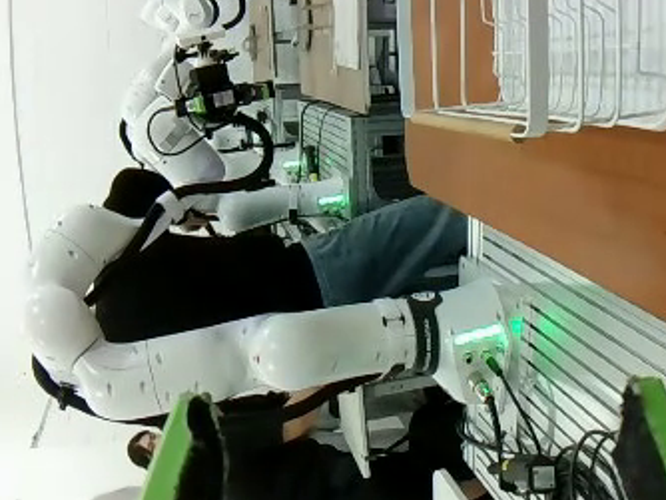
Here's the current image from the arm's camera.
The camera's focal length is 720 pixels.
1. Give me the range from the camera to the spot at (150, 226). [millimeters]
1188 millimeters
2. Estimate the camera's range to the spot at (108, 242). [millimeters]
1119 millimeters
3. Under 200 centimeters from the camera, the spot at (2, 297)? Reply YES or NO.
NO
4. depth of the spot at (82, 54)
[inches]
197.6 inches
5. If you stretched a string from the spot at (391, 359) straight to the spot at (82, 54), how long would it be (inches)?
184.2 inches
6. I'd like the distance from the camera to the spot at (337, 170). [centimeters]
239.3 centimeters
